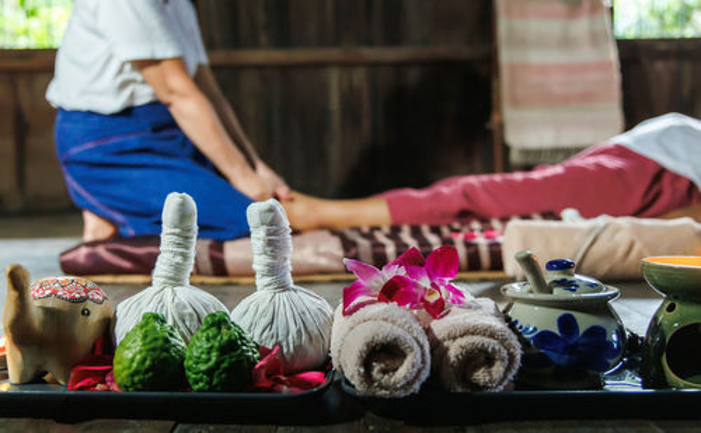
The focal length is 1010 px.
The teapot lid at pixel x=569, y=278 lies at roughly 1108 millimeters from the camera.
The white cloth compress ball at pixel x=282, y=296 measures 98 millimeters across.
Lengthwise, the white cloth compress ball at pixel x=282, y=296 comes in at around 195 millimeters.
